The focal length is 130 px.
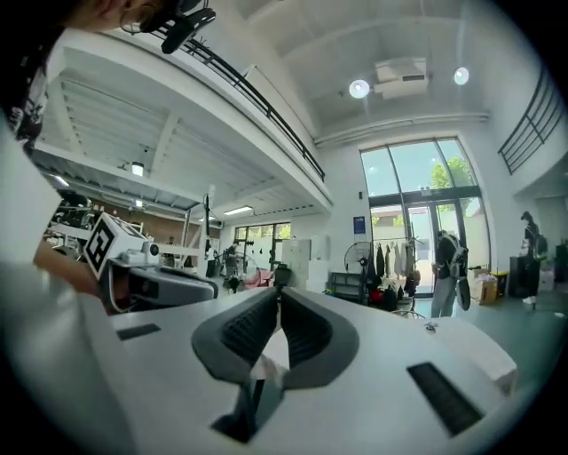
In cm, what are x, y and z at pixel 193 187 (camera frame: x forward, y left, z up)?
(292.8, 225.0, 93.6)

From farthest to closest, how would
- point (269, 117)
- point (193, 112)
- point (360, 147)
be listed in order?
point (360, 147), point (269, 117), point (193, 112)

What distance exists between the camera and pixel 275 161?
1739mm

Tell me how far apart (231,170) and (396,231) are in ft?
13.99

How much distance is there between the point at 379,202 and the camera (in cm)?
331.1

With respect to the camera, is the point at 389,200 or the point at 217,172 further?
the point at 389,200

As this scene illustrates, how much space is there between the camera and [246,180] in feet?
9.37

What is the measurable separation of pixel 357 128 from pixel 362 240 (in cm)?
337.6

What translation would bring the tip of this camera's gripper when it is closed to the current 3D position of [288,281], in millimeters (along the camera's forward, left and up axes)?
(3709, -188, -1647)

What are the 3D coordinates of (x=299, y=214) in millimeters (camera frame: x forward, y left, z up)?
(4444, -560, 328)

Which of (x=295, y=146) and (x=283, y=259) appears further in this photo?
(x=283, y=259)

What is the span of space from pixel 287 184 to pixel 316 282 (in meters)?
2.46

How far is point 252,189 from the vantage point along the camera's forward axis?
10.004ft

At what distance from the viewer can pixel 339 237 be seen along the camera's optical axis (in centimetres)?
353.5

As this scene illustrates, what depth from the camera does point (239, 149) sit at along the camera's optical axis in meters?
1.55

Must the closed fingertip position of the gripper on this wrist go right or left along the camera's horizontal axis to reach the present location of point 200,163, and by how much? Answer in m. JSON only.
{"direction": "left", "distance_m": 1.537}

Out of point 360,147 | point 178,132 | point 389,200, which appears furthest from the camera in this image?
point 360,147

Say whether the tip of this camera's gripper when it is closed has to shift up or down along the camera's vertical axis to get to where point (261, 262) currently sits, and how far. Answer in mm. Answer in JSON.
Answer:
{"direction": "down", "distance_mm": 1579}

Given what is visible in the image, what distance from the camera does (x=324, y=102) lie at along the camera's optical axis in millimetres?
3355

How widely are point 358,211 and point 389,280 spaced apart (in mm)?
1917

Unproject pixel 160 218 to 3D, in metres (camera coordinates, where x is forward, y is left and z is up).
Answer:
(4.753, 5.489, 0.278)

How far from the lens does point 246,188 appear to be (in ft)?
10.49

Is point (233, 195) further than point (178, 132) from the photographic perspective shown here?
Yes

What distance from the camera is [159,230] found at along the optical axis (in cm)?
469.4

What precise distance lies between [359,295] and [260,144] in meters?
3.53

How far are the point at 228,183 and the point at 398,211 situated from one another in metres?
4.47

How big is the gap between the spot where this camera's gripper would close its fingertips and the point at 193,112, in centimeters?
169.8
